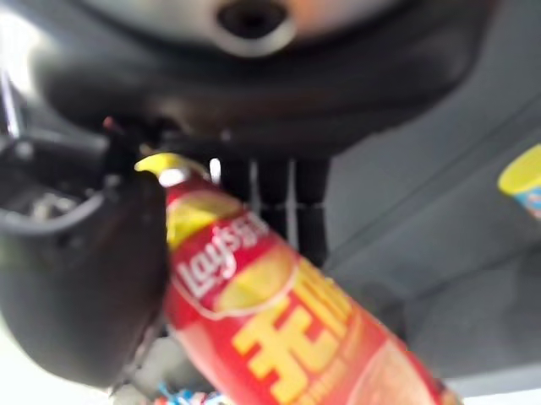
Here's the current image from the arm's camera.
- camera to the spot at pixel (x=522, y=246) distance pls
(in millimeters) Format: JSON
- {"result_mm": 428}
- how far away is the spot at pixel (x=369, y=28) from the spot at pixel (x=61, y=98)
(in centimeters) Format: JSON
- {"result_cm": 6.0}
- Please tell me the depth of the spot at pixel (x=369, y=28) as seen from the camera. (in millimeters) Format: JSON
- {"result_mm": 44}
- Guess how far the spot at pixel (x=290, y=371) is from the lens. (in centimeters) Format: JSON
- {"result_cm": 6.5}
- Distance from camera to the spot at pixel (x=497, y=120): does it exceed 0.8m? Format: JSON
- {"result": false}
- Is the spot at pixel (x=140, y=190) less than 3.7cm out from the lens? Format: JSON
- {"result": false}
